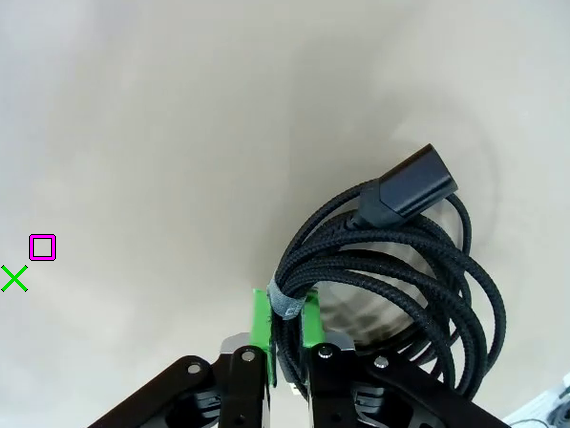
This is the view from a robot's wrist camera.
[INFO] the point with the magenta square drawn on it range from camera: 15.2 cm
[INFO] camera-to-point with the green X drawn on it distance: 15.8 cm
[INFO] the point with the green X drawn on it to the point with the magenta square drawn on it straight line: 3.8 cm
